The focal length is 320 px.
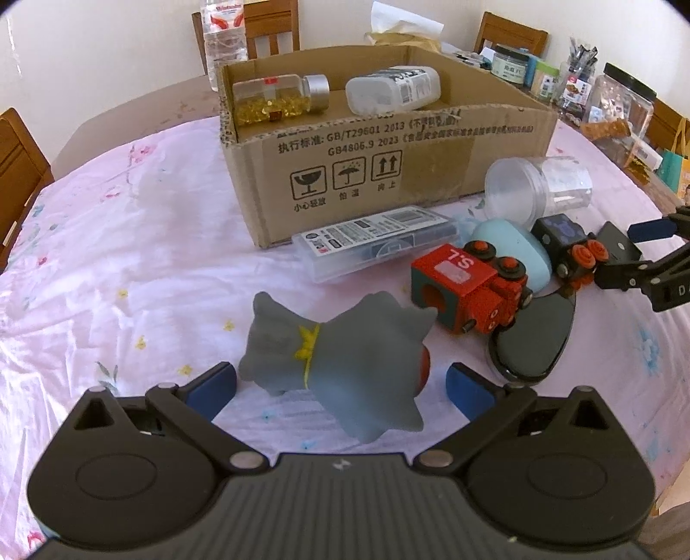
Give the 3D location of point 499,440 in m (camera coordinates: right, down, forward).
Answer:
(0.040, 0.038, 0.067)

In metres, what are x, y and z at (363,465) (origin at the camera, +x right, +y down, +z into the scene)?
(0.004, 0.035, 0.058)

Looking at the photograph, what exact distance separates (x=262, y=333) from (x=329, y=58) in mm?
352

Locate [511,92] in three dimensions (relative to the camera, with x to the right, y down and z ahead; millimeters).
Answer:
(158, -183, 226)

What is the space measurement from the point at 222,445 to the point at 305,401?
0.082m

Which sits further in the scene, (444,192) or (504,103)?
(504,103)

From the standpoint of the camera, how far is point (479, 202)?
231 millimetres

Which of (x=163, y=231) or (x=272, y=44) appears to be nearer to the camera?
(x=163, y=231)

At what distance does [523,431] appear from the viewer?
3.19 inches

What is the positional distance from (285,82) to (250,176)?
17.6cm

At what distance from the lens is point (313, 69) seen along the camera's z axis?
12.70 inches

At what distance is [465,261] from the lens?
6.13 inches

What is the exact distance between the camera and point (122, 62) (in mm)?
759

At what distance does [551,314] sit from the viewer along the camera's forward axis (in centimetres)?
15.8

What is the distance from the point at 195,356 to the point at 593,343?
9.36 inches

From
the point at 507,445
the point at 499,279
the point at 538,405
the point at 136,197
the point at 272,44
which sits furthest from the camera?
the point at 272,44

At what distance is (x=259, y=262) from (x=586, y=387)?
178 mm

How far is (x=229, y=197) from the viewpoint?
231mm

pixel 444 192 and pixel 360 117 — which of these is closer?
pixel 360 117

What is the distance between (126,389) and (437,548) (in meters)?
0.166

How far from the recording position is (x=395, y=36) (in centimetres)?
44.1

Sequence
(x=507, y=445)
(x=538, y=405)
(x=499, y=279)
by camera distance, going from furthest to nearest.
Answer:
(x=499, y=279)
(x=538, y=405)
(x=507, y=445)

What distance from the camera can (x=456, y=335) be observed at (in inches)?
6.40
